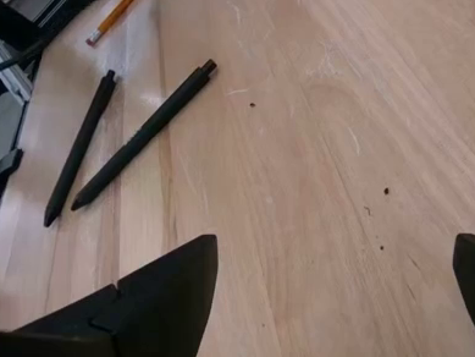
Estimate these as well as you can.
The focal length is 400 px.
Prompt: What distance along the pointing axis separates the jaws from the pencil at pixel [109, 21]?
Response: 36.4 cm.

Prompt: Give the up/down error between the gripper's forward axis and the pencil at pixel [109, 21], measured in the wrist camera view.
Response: Up 7.1 cm.

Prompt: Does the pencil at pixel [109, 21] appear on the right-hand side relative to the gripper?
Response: Nope.

